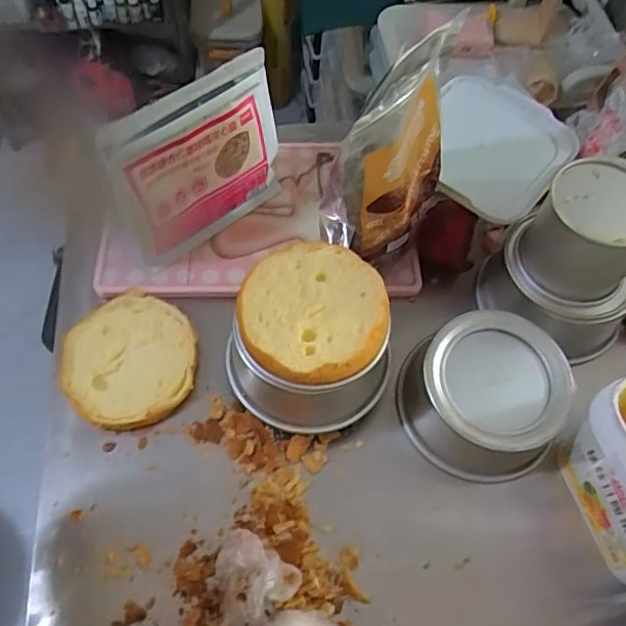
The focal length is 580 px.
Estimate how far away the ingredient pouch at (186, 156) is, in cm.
60.4
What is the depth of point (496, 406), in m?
0.52
